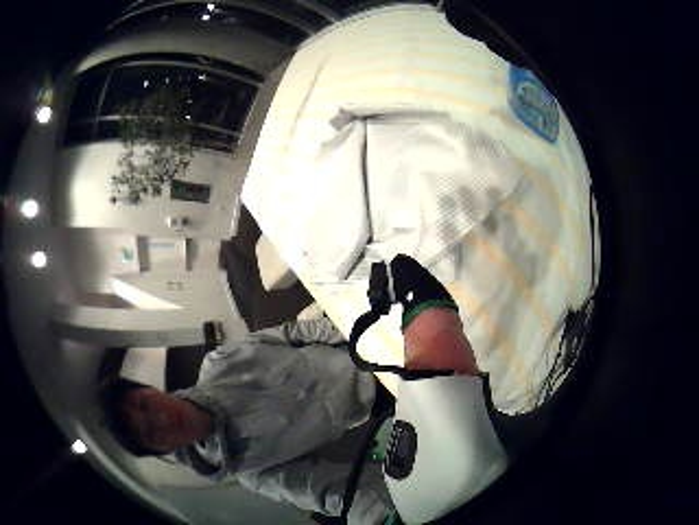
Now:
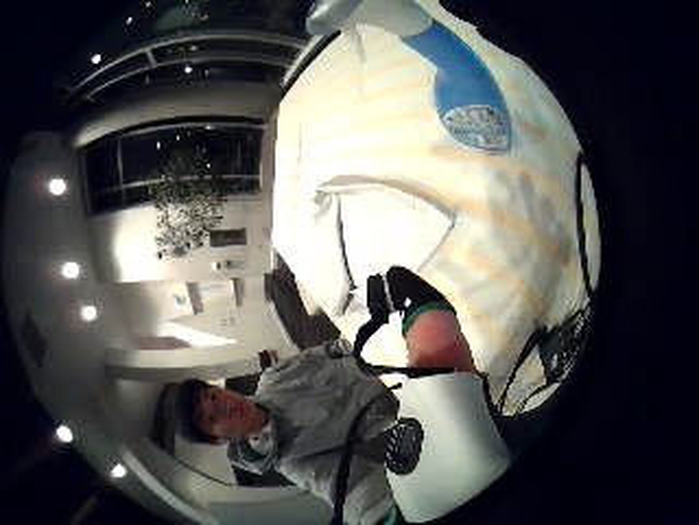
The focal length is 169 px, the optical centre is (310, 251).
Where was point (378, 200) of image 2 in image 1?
[430, 133]
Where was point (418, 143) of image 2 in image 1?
[479, 97]
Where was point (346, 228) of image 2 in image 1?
[371, 163]
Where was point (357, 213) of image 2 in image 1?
[393, 145]
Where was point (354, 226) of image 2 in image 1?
[386, 160]
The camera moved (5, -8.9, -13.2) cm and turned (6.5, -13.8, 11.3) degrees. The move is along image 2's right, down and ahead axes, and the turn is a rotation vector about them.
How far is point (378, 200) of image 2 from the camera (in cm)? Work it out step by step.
Same point in image 1: (430, 133)
Lens distortion: too large to triangulate
Depth by eye ≈ 28.2 cm
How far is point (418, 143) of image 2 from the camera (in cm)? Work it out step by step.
Same point in image 1: (479, 97)
Lens distortion: too large to triangulate
Depth by eye ≈ 21.0 cm
